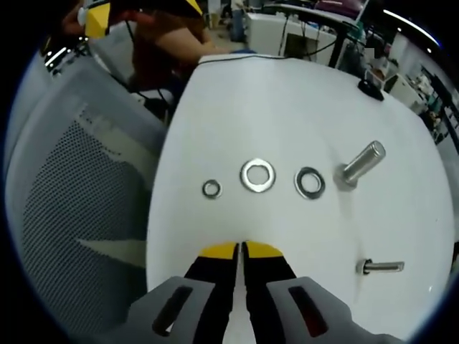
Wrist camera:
Operator: What's the small washer's width? A rough figure will do. Reply in plain English.
Robot: My estimate is 2 centimeters.
Operator: Say the depth of the large bolt. A rough figure will do. Reply in plain English.
Robot: Roughly 11 centimeters from the viewpoint.
Operator: From the camera, how far is the small washer? A rough figure will do. Reply in plain English.
Robot: It's 15 centimeters away.
